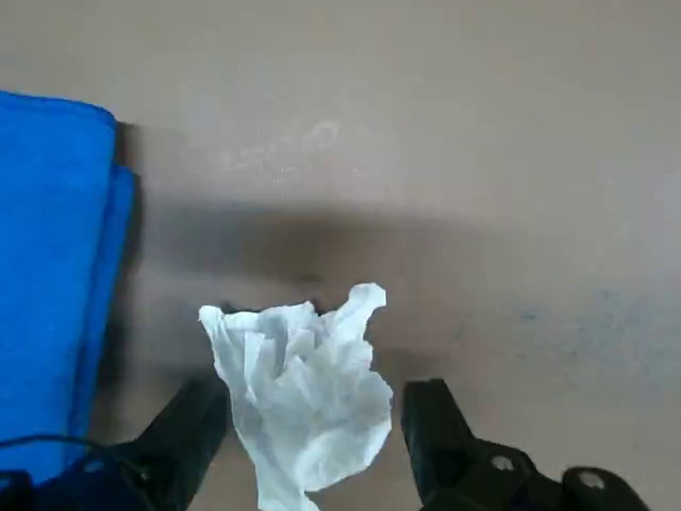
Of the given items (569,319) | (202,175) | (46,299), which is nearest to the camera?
(46,299)

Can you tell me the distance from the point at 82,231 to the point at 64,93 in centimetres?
6.4

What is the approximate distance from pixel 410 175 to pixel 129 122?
0.407ft

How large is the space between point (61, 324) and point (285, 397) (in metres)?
0.09

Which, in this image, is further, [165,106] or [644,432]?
[644,432]

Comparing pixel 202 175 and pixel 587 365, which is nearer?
pixel 202 175

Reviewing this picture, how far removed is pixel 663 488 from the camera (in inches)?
8.62

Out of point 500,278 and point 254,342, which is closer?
point 254,342

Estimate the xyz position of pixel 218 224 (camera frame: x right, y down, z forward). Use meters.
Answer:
(-0.056, -0.016, 0.184)

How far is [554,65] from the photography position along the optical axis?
18.3 cm

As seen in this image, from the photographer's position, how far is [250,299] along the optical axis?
0.19 meters

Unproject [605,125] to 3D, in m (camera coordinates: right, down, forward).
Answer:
(0.121, -0.062, 0.189)

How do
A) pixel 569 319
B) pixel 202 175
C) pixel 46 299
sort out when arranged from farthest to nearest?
1. pixel 569 319
2. pixel 202 175
3. pixel 46 299

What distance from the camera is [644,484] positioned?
218mm

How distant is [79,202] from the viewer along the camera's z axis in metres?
0.15

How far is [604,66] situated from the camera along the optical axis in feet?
0.61

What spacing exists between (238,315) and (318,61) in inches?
4.52

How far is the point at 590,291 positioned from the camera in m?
0.20

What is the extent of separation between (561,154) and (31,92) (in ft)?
0.77

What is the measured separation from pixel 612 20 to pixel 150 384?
0.27 metres

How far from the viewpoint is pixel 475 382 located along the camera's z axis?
203 mm

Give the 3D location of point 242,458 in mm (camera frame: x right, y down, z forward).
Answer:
(-50, 97, 200)

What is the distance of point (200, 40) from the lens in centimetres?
17.2
